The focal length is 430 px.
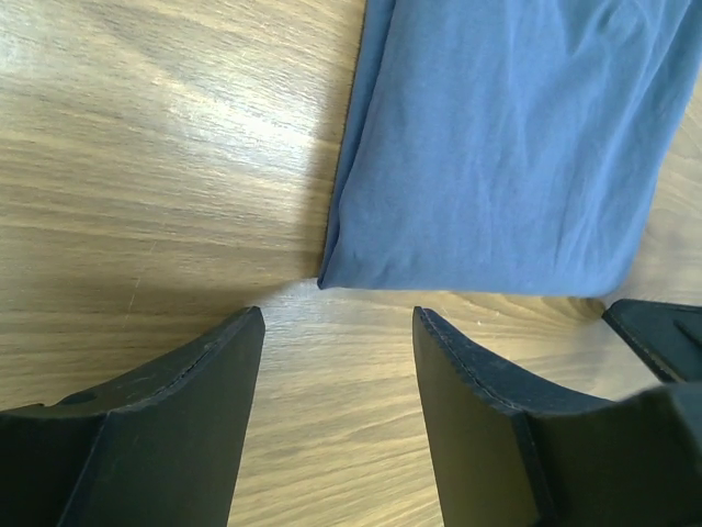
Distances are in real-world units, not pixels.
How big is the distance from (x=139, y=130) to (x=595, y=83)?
0.23 meters

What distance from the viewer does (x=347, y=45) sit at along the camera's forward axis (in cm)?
14.8

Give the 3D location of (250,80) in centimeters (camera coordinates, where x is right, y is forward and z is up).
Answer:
(-3.2, 13.2, 5.8)

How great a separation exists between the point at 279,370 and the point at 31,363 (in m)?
0.08

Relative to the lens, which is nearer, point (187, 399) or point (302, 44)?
point (187, 399)

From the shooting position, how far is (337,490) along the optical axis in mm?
204

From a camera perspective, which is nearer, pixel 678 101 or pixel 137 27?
pixel 137 27

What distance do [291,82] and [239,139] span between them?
1.02 inches

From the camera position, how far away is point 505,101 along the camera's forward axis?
192mm

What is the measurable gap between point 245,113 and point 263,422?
0.11m

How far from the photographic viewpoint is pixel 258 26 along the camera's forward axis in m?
0.13

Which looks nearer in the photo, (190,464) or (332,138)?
(190,464)

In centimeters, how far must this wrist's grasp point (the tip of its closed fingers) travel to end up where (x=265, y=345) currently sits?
3.1

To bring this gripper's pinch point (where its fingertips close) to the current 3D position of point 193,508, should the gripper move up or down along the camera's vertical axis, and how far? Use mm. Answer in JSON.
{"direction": "down", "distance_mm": 32}

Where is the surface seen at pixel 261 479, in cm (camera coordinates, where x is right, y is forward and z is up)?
(-3.8, 17.5, -8.6)

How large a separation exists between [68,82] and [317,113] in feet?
0.24

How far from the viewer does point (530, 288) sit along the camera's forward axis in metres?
0.23

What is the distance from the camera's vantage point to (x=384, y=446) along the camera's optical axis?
21.7cm

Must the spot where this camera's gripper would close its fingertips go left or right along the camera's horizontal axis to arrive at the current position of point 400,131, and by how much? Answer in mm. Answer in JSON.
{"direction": "right", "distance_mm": 24}

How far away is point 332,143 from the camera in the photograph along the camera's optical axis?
155 mm

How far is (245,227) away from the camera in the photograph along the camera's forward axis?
0.14 meters

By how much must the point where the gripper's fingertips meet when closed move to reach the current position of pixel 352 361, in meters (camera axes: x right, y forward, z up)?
(0.005, 0.039, -0.024)

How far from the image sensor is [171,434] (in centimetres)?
7.6

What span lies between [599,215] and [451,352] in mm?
212

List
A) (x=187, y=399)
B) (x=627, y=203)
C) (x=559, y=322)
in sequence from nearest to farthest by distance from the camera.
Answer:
(x=187, y=399)
(x=627, y=203)
(x=559, y=322)

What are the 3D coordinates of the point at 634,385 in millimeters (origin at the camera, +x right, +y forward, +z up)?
(286, 433, -118)

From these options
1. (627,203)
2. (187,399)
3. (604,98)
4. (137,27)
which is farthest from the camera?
(627,203)
